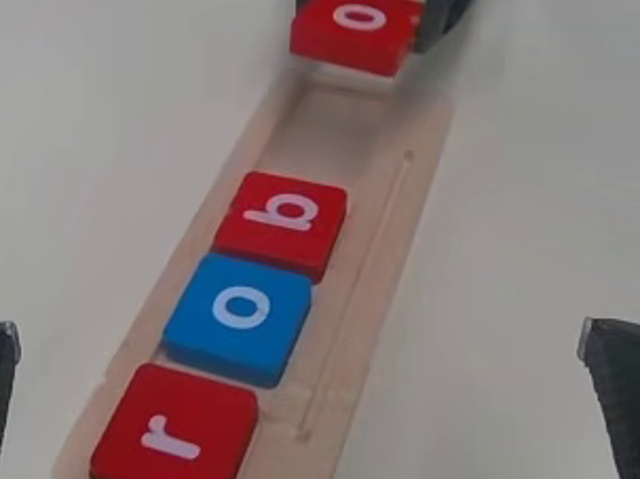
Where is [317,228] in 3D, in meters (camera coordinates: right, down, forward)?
(-0.001, -0.003, 0.225)

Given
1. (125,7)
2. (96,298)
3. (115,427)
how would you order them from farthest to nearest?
1. (125,7)
2. (96,298)
3. (115,427)

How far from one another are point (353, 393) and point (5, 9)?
218mm

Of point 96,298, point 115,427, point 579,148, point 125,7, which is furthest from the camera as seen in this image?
point 125,7

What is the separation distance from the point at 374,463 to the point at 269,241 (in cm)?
6.5

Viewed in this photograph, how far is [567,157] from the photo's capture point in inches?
10.26

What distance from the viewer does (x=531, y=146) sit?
0.867 feet

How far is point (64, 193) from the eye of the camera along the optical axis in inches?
9.71

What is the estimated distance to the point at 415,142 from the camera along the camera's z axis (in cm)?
26.0

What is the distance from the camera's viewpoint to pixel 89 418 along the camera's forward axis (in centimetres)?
18.9

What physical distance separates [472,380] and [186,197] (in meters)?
0.10

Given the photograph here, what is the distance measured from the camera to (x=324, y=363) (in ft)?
0.66

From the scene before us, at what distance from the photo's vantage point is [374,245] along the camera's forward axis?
230mm

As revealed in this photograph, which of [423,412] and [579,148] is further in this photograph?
[579,148]

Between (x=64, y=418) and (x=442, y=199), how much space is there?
0.12m

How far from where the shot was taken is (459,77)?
0.29 metres

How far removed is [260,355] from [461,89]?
0.430 ft

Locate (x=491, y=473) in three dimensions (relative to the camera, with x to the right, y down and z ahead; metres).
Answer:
(0.037, 0.052, 0.187)

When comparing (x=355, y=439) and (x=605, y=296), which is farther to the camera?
(x=605, y=296)

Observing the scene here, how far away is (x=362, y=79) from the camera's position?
11.13 inches

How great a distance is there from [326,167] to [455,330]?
0.07m

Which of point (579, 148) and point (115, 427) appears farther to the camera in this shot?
point (579, 148)

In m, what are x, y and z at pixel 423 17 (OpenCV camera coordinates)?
(0.028, -0.061, 0.235)
